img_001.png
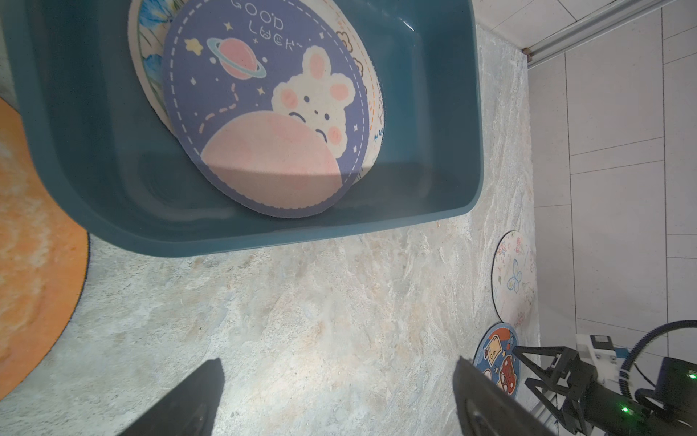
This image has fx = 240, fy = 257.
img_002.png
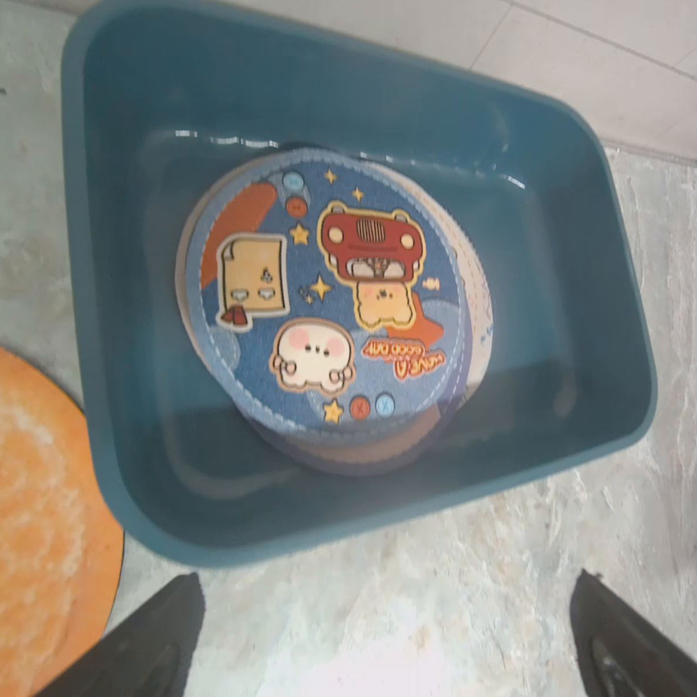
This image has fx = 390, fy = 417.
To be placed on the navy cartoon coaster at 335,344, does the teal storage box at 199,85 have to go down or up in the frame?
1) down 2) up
1)
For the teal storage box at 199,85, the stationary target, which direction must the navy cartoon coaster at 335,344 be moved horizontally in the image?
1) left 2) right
1)
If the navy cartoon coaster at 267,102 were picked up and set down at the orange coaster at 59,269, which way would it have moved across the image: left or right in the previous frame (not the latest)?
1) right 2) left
2)
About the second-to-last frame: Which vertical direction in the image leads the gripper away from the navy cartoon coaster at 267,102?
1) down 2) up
1)
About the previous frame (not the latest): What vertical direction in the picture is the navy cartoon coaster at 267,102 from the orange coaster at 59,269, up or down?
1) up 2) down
1)
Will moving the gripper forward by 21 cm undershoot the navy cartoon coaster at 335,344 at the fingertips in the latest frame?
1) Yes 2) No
2)
